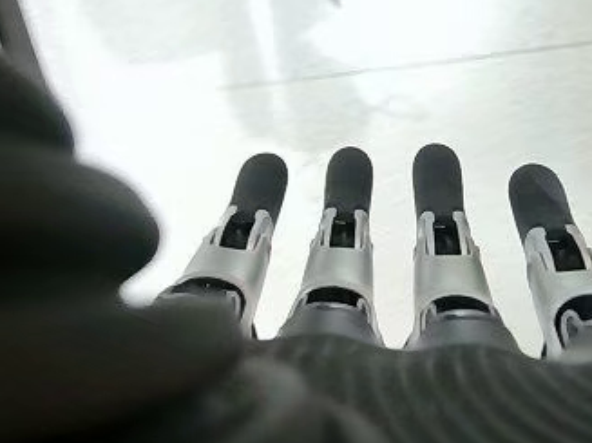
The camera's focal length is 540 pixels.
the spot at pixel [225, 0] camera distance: 20.8 inches
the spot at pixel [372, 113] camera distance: 22.2 inches
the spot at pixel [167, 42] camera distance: 22.0 inches
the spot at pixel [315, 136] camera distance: 23.2 inches
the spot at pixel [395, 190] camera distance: 23.9 inches
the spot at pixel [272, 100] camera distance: 22.6 inches
